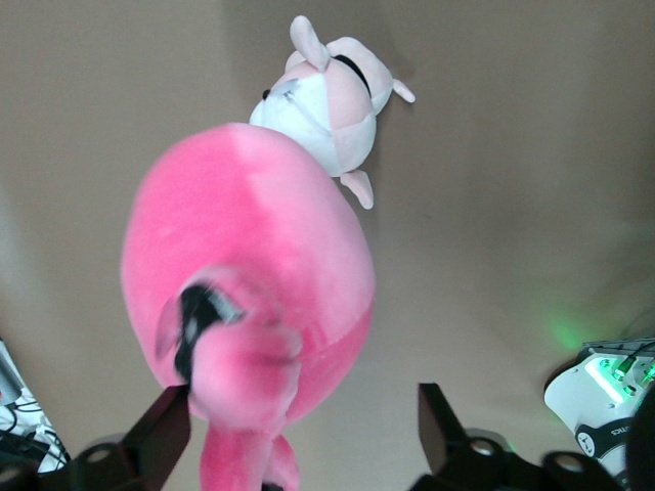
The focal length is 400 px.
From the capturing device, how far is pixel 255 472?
0.146 metres

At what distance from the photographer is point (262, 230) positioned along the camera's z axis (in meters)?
0.190

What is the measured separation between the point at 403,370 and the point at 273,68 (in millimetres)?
537

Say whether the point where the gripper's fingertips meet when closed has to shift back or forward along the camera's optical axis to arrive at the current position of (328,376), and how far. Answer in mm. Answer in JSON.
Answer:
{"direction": "forward", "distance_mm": 35}

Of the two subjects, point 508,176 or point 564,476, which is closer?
point 564,476

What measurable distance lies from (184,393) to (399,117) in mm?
425

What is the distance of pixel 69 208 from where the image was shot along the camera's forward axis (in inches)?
20.48

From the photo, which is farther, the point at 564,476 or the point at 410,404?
the point at 410,404

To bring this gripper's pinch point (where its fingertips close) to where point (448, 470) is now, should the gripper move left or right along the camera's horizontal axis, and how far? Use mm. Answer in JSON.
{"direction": "right", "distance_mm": 40}

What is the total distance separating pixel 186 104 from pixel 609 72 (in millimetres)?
509

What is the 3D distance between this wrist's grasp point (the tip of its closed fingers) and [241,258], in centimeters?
6.5

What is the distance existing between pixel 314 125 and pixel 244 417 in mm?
246

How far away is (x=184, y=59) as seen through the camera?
0.441m

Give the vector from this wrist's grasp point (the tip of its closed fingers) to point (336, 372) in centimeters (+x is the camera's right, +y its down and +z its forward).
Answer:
(1.4, 0.5, 4.0)

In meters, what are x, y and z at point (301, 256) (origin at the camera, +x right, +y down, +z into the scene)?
(-0.014, 0.004, 0.189)

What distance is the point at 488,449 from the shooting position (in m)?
0.102

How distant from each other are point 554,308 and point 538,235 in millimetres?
153

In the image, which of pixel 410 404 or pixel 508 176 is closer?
pixel 508 176

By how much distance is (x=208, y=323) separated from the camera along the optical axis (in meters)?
0.153

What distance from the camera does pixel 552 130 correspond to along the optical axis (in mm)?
506

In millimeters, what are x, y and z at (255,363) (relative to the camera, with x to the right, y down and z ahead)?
(-27, 42, 141)

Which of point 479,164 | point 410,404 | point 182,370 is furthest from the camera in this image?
point 410,404

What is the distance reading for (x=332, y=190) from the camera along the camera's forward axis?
0.746 ft

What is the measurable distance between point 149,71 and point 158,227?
1.083 feet

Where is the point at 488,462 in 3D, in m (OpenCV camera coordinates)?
(0.040, 0.054, 0.098)

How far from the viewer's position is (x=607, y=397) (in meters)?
0.642

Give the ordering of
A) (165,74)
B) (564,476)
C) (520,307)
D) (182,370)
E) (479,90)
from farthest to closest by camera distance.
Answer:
(520,307) > (479,90) > (165,74) > (182,370) > (564,476)
